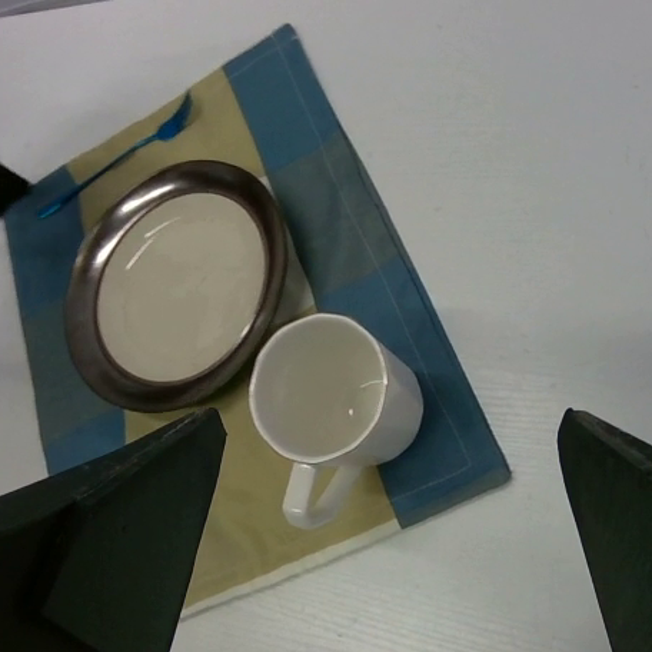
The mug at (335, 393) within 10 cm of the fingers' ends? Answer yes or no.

no

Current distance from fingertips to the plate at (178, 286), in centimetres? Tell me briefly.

From the end effector fingertips to the plate at (178, 286) it is 39.0 cm.

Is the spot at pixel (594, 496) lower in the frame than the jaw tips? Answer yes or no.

Yes.

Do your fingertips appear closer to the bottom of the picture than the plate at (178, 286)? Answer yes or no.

Yes.

